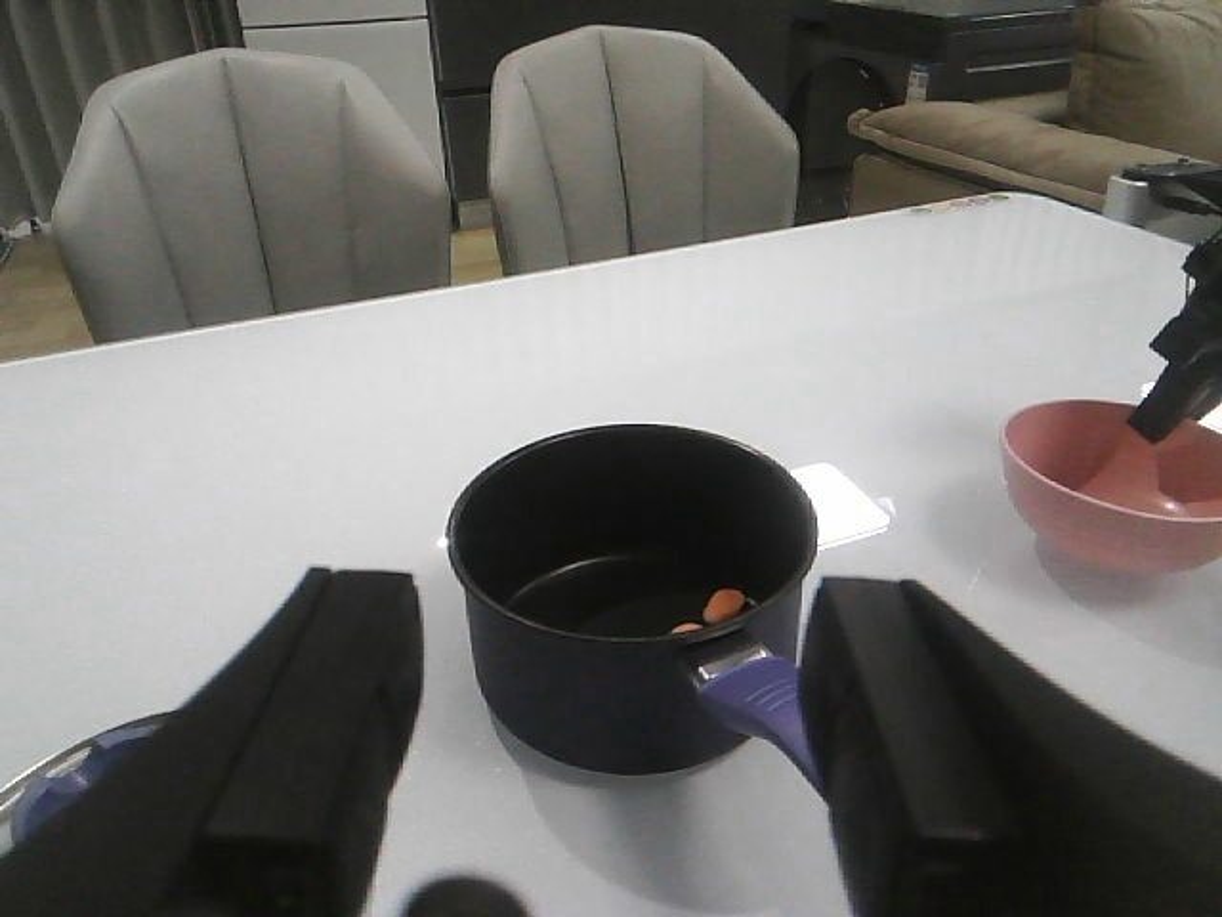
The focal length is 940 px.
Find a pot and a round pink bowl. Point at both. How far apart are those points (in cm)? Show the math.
Pot: at (596, 539), depth ≈ 52.1 cm
Round pink bowl: at (1058, 440), depth ≈ 55.5 cm
Difference in the image plane ≈ 27.5 cm
Depth difference = 55.5 - 52.1 = 3.4 cm
Distance = sqrt(difference in the image plane^2 + depth difference^2) = sqrt(27.5^2 + 3.4^2) = 27.7 cm
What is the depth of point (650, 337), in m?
0.806
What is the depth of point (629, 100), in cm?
132.1
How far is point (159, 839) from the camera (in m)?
0.070
